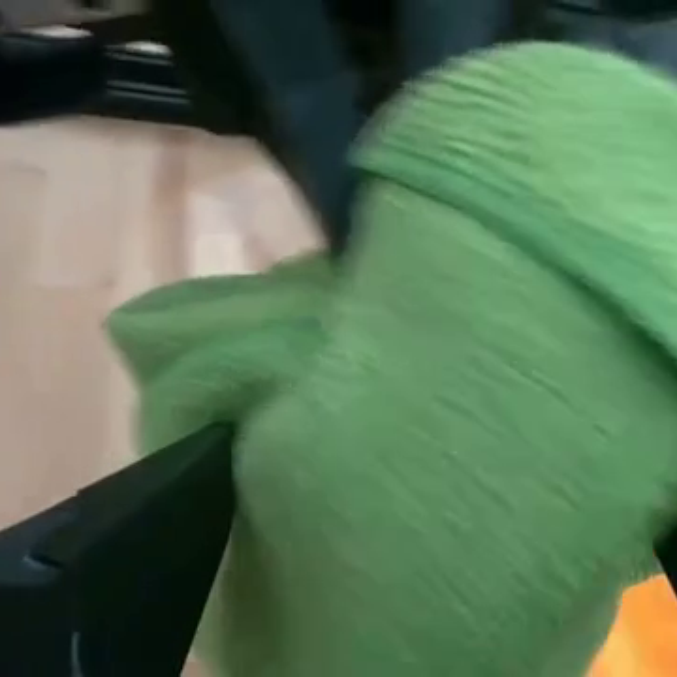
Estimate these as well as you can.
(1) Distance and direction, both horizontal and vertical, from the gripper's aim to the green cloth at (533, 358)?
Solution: You'd go 0.007 meters to the right and 0.029 meters up.
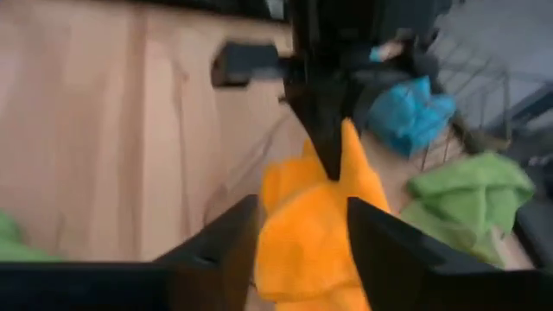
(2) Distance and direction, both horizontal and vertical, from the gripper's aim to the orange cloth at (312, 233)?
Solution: You'd go 0.018 meters to the right and 0.085 meters down.
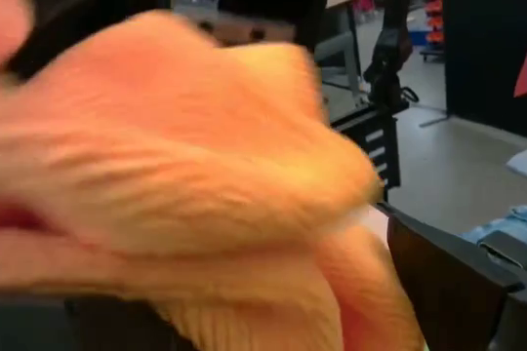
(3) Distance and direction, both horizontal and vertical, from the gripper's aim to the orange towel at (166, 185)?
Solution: You'd go 0.030 meters to the left and 0.036 meters up.
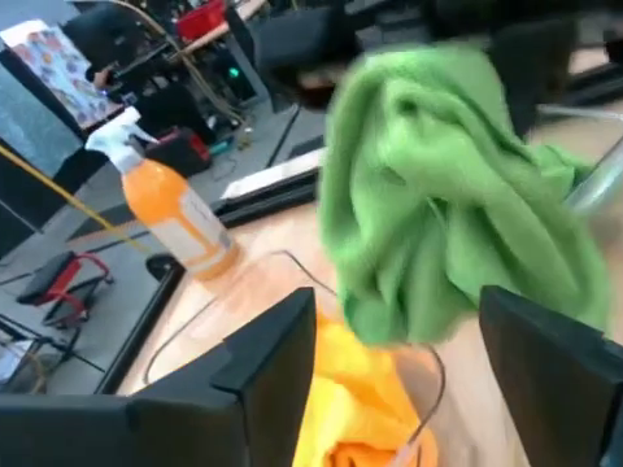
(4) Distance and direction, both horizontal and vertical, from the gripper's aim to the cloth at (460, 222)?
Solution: You'd go 0.020 meters to the right and 0.017 meters up.
